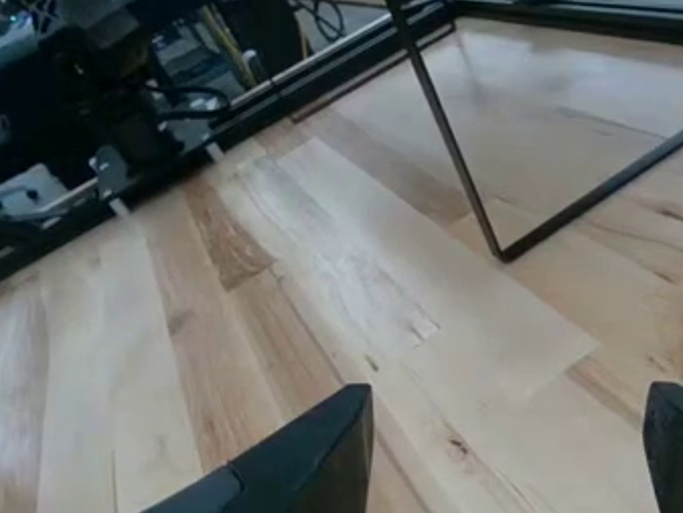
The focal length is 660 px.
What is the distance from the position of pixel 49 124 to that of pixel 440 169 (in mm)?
788

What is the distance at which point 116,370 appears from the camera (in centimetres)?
44.5

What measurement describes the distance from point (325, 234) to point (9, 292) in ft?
1.21

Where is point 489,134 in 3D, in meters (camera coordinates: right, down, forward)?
(0.107, -0.088, 0.470)

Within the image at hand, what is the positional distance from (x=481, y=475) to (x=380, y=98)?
1.539ft

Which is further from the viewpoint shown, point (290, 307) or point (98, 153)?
point (98, 153)

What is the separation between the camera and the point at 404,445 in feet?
0.88

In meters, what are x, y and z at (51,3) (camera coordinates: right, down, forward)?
(-0.251, -0.222, 0.643)

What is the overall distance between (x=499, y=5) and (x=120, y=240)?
435mm

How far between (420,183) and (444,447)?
0.24 meters

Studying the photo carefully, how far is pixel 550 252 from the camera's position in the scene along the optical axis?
1.070 ft

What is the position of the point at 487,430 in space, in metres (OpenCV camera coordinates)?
(0.058, 0.069, 0.253)

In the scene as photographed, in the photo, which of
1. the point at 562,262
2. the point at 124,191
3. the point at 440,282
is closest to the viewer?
the point at 562,262

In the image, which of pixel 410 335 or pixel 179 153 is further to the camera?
pixel 179 153

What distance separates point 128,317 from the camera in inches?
19.74

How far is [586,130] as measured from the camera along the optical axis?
0.41 metres

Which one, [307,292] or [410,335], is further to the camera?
[307,292]

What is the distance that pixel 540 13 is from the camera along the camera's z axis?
61.5 centimetres

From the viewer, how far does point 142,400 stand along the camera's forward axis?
0.40 meters

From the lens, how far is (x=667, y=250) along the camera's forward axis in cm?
28.5

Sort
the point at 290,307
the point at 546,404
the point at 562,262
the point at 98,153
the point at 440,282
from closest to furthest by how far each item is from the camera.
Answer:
the point at 546,404 → the point at 562,262 → the point at 440,282 → the point at 290,307 → the point at 98,153

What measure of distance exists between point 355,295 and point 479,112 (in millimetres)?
213

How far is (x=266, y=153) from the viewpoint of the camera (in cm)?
66.0
